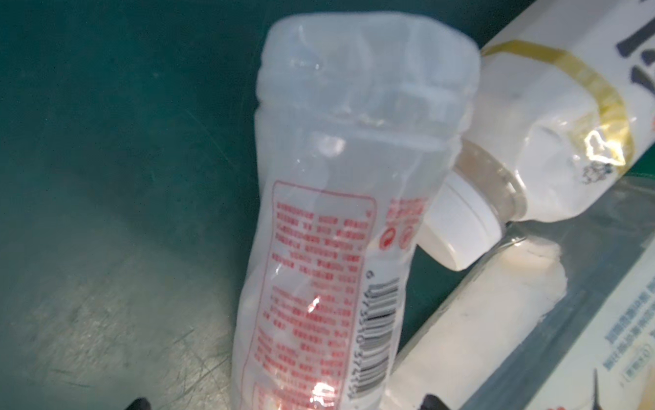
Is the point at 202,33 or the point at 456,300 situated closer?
the point at 202,33

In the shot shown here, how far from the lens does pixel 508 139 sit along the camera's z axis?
10.6 cm

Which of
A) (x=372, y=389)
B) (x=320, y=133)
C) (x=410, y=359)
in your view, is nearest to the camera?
(x=320, y=133)

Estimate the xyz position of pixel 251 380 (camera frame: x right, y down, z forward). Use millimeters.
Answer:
(-24, 51, 99)

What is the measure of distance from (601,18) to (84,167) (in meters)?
0.170

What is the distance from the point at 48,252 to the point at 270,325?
3.49 inches

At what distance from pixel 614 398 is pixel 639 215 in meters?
0.063

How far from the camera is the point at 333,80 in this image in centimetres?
7.6

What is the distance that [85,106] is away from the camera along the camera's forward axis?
10.2cm

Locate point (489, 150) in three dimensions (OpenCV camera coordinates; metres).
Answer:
(0.049, -0.016, 0.109)

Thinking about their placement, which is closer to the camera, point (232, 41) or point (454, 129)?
point (454, 129)

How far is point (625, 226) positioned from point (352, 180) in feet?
0.384

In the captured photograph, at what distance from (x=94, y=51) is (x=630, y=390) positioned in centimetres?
20.2

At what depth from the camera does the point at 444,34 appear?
0.079 metres

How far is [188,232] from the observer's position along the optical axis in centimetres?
12.3

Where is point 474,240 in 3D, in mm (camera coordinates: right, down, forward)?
(47, 11, 115)

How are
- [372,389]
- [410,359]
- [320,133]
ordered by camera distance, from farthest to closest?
1. [410,359]
2. [372,389]
3. [320,133]

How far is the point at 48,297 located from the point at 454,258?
0.149 meters

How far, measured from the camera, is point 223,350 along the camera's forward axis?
14.1 centimetres

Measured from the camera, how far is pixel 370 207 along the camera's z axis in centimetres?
8.3

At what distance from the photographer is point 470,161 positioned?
11.2cm

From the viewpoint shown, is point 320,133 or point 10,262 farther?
point 10,262

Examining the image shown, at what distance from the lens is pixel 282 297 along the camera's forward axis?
9.0 cm
